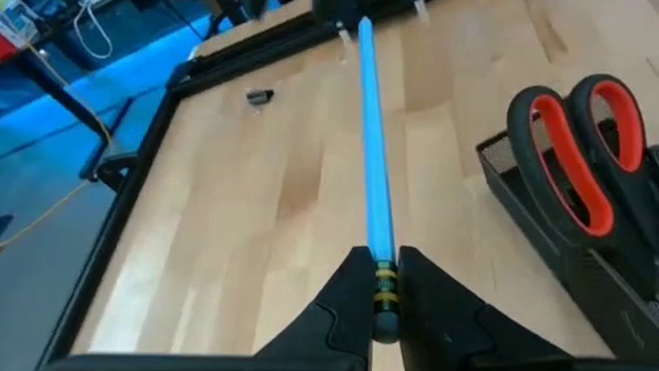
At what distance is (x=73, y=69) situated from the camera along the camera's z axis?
12.117ft

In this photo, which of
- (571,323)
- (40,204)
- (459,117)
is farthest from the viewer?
(40,204)

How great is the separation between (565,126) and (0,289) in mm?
2952

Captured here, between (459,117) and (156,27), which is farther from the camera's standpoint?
(156,27)

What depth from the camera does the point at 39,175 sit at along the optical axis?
313.1 centimetres

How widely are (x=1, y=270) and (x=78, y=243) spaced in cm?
60.9

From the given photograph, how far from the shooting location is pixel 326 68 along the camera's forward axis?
0.57m

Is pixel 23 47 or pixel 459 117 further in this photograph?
pixel 23 47

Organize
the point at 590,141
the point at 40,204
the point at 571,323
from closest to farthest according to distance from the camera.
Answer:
1. the point at 590,141
2. the point at 571,323
3. the point at 40,204

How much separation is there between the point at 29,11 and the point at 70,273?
1304 millimetres

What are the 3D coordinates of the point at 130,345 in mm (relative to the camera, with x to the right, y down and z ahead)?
(-193, 155, 412)

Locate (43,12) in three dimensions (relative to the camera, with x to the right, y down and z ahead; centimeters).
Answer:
(-140.8, -84.8, 211.1)

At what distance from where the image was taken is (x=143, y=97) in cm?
317.5

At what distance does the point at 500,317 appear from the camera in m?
0.07

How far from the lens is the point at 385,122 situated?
0.45 m

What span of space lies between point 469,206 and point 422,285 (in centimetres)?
27.8

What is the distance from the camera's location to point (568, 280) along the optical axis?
0.26m

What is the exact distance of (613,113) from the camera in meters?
0.21

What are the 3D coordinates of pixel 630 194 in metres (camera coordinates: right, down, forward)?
(0.134, 0.004, 0.188)

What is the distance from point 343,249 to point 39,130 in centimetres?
425.2

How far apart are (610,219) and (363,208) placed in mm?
228

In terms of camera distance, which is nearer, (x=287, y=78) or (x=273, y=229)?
(x=273, y=229)

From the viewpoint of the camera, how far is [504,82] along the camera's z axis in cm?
40.8
